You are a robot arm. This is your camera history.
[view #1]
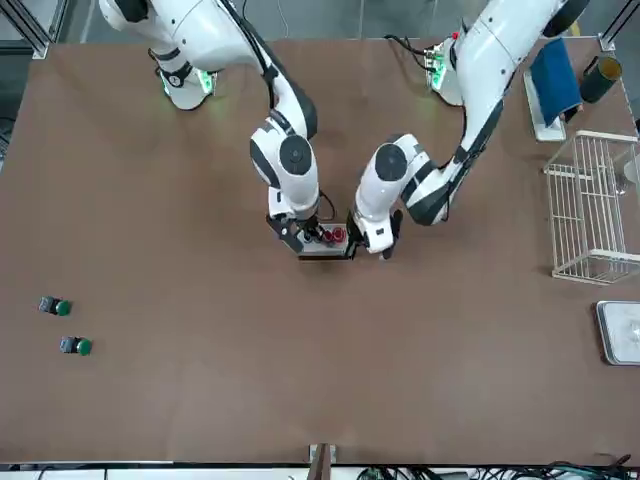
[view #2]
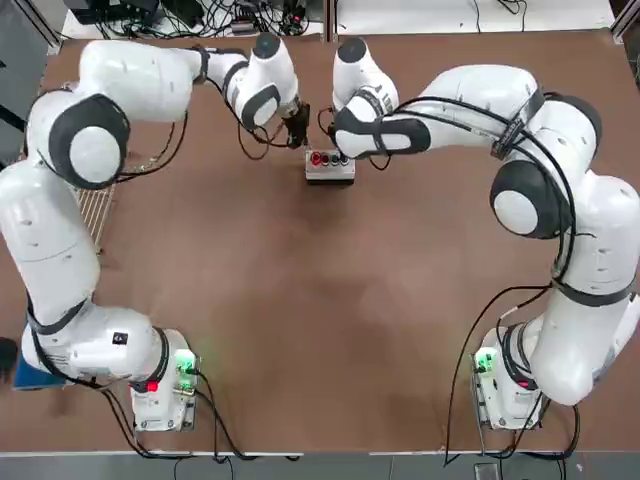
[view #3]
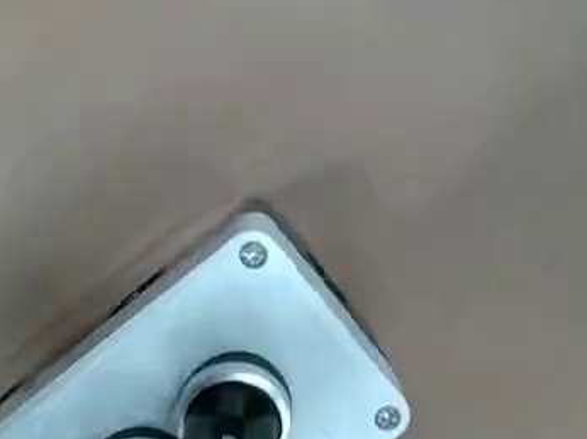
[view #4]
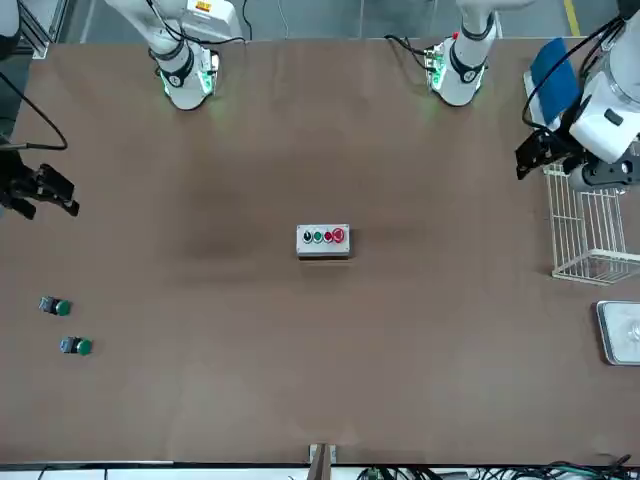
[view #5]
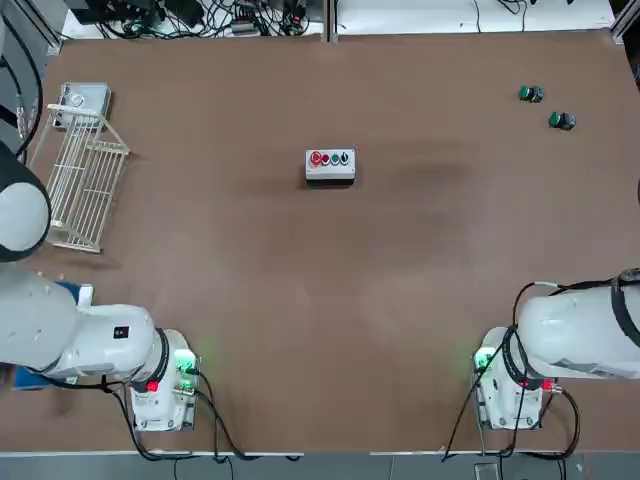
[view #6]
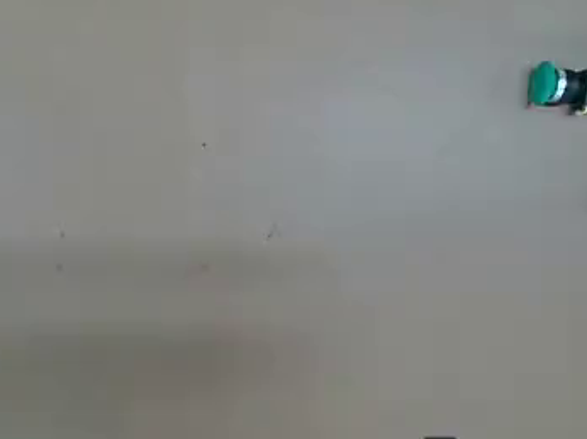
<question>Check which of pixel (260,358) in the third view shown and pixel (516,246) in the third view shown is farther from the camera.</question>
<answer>Pixel (516,246) in the third view shown.</answer>
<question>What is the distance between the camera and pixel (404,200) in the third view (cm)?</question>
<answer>23.4 cm.</answer>
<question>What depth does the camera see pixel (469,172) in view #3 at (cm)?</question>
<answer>23.3 cm.</answer>
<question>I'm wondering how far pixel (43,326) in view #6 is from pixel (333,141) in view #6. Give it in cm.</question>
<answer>31.6 cm.</answer>
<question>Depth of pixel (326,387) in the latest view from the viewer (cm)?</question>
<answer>59.8 cm.</answer>
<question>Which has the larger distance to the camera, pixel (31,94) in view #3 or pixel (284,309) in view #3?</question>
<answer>Pixel (31,94) in view #3.</answer>
